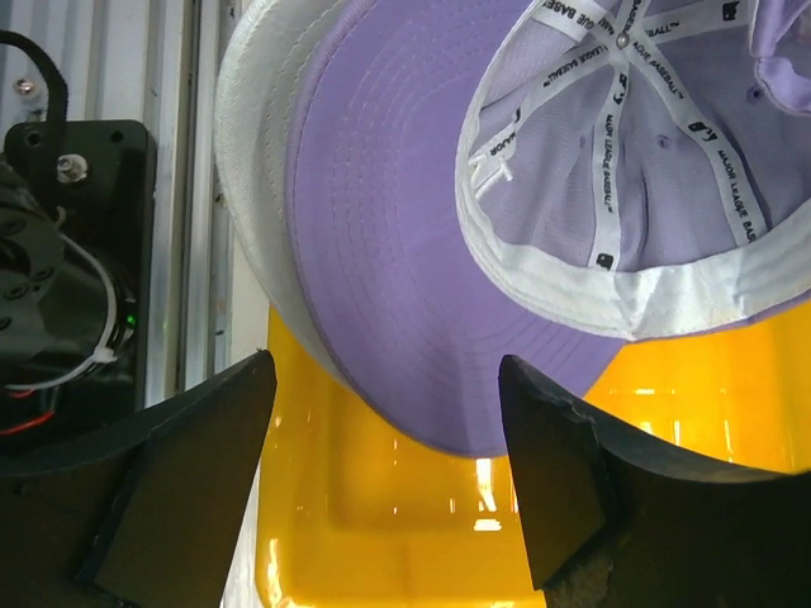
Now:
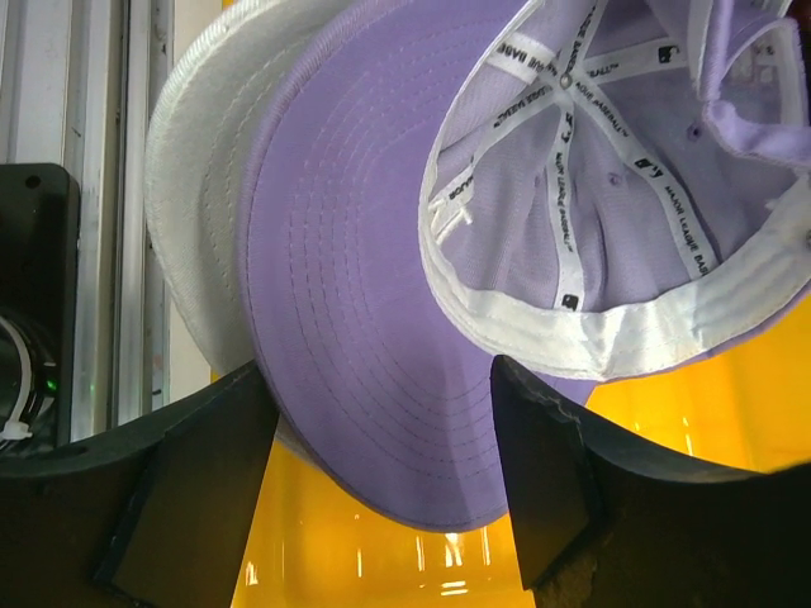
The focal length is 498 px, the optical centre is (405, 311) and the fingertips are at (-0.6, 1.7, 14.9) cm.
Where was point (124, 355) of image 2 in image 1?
[192, 298]
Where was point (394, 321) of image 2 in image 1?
[427, 263]
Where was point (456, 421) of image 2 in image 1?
[483, 359]
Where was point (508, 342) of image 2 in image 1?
[539, 295]
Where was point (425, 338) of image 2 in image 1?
[455, 282]
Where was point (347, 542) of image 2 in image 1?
[387, 468]
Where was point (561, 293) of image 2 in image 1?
[596, 251]
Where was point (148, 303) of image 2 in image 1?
[214, 251]
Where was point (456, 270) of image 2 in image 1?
[493, 224]
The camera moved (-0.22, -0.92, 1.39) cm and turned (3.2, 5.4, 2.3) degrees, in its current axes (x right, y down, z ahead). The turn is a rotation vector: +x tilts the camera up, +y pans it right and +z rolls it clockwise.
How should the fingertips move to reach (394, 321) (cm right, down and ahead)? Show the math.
In image 1: (427, 263)
Lens distortion: small
Corrected for the turn = (427, 263) rotated by (-3.2, -5.4, -2.3) degrees = (379, 291)
Shift in y = 291 - 321 = -30 px
Pixels from centre = 291 - 311 = -20 px
Depth = (focal length * move down - pixels from centre * move ahead) / shift = (498 * (-0.92) - (-20) * 1.39) / (-30) = (-458.16 - (-27.8)) / (-30) = -430.36 / (-30) = 14.3 cm
Right of the camera = (x - centre x) * depth / focal length = (394 - 405) * 14.3 / 498 = -0.3 cm
Down from the camera = (y - centre y) * depth / focal length = (321 - 311) * 14.3 / 498 = 0.3 cm
Offset = (right, down, depth) - fingertips = (-0.3, 0.3, 14.3) - (-0.6, 1.7, 14.9) = (0.3, -1.4, -0.6) cm
Between the fingers? maybe
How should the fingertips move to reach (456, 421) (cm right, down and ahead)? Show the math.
In image 1: (483, 359)
Lens distortion: small
Corrected for the turn = (483, 359) rotated by (-3.2, -5.4, -2.3) degrees = (438, 384)
Shift in y = 384 - 421 = -37 px
Pixels from centre = 384 - 311 = 73 px
Depth = (focal length * move down - pixels from centre * move ahead) / shift = (498 * (-0.92) - 73 * 1.39) / (-37) = (-458.16 - 101.47) / (-37) = -559.63 / (-37) = 15.1 cm
Right of the camera = (x - centre x) * depth / focal length = (456 - 405) * 15.1 / 498 = 1.5 cm
Down from the camera = (y - centre y) * depth / focal length = (421 - 311) * 15.1 / 498 = 3.3 cm
Offset = (right, down, depth) - fingertips = (1.5, 3.3, 15.1) - (-0.6, 1.7, 14.9) = (2.1, 1.6, 0.2) cm
Between the fingers? maybe
